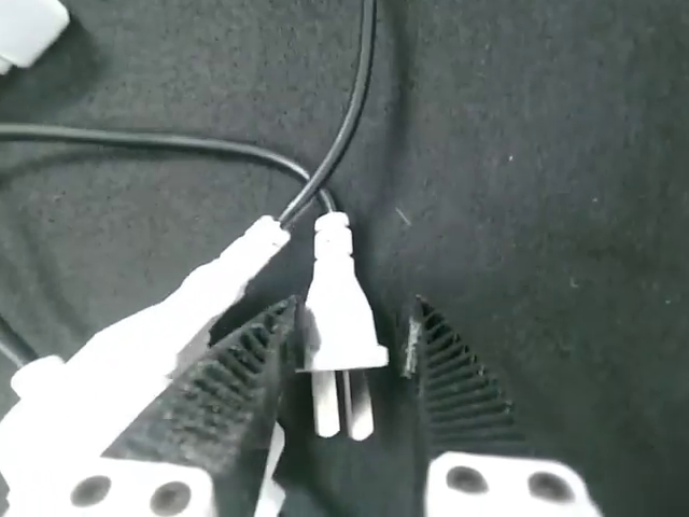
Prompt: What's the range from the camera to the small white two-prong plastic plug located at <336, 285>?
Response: Approximately 12.4 centimeters.

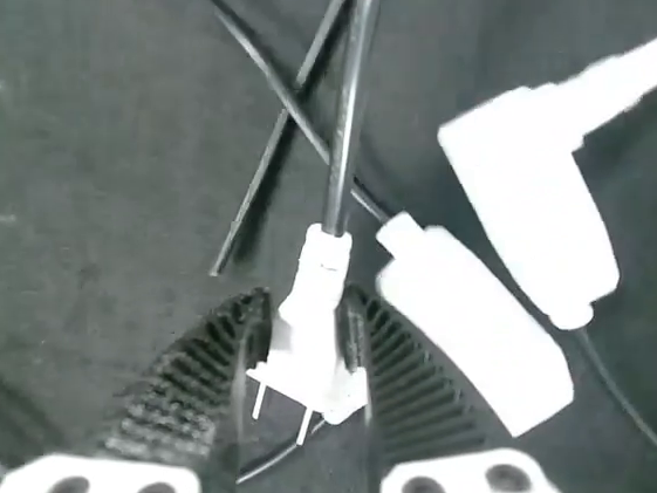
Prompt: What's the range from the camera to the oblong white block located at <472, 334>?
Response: Approximately 12.5 centimeters.

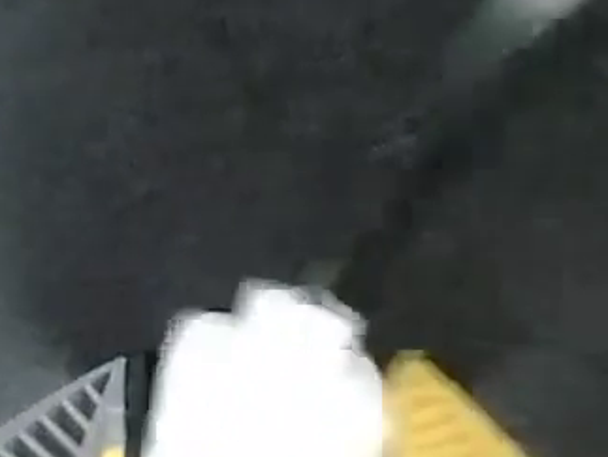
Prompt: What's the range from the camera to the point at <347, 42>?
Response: Approximately 9.8 centimeters.

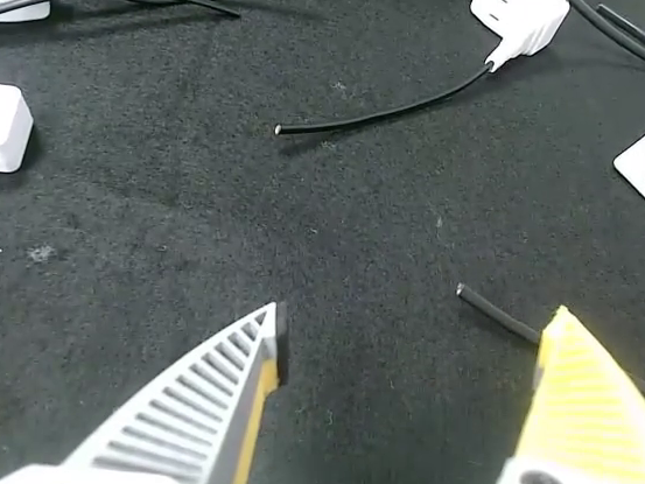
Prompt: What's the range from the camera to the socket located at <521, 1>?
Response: Approximately 28.7 centimeters.

